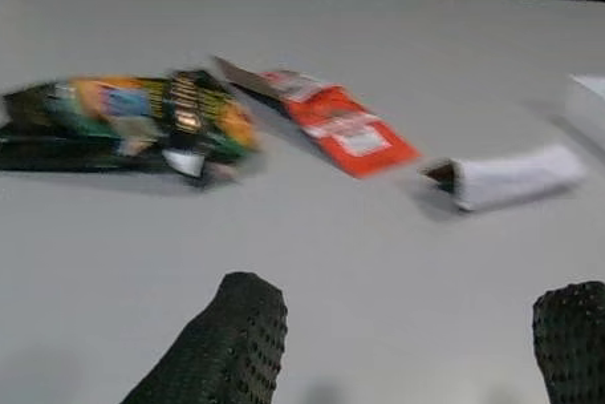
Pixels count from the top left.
Prompt: To close the gap between the red wrapper at (x=340, y=122) and the black wrapper at (x=122, y=117) by moving only the black wrapper at (x=122, y=117), which way should the arm slide it in the image, right or left?
Response: Right

Prompt: If the camera were level and pointing due north, would the white roll be toward the west or east?
Response: East

Prompt: If this camera image were flipped horizontally once, which side of the white roll would the black wrapper at (x=122, y=117) be on: left or right?
Response: Right

